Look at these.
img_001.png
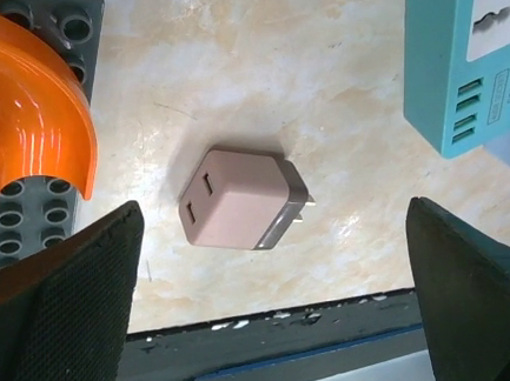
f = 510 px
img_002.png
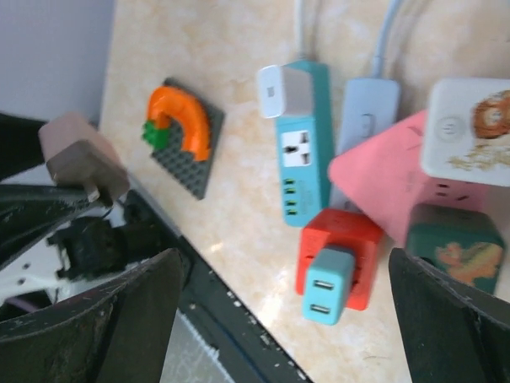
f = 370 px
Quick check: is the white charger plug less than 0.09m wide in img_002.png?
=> yes
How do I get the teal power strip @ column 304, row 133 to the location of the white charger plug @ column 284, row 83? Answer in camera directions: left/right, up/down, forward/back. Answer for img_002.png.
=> left by 0.018m, up by 0.032m and back by 0.043m
